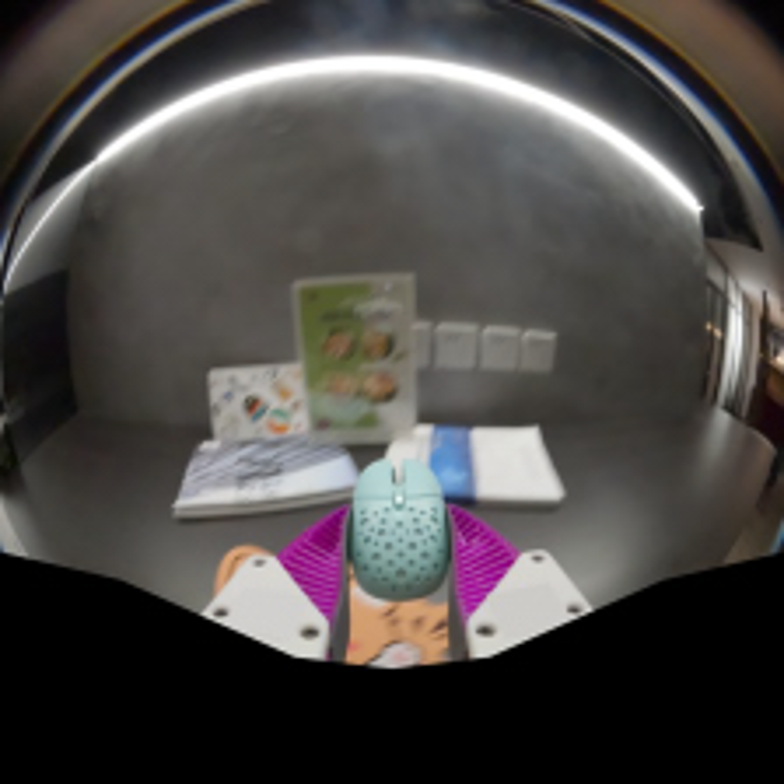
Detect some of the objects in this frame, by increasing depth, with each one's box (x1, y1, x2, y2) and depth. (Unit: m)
orange patterned mouse pad: [214, 546, 448, 668]; 0.226 m
blue and white towel: [388, 424, 567, 504]; 0.503 m
green menu sign: [294, 273, 416, 444]; 0.533 m
white patterned card: [206, 364, 308, 441]; 0.596 m
white wall socket: [413, 322, 434, 368]; 0.615 m
white wall socket: [434, 322, 480, 371]; 0.627 m
white wall socket: [480, 326, 522, 371]; 0.637 m
white wall socket: [522, 329, 556, 374]; 0.643 m

